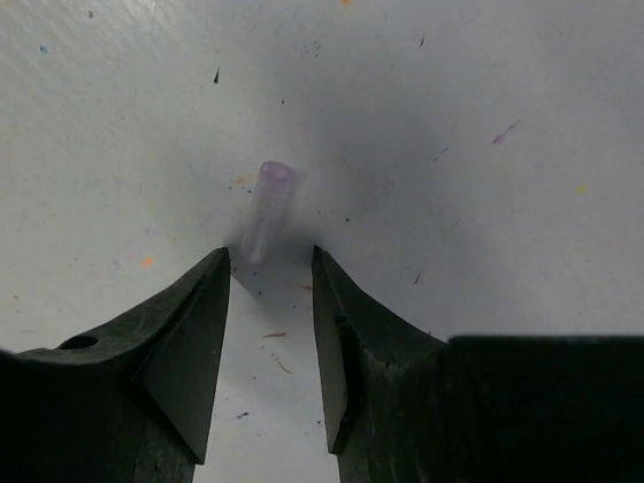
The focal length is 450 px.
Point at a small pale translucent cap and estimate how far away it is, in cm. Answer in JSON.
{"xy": [267, 213], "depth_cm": 14.3}
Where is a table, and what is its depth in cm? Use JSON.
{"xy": [47, 69], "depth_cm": 12.2}
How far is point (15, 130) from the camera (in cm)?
13.2
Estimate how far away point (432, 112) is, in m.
0.123
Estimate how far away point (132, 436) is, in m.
0.063
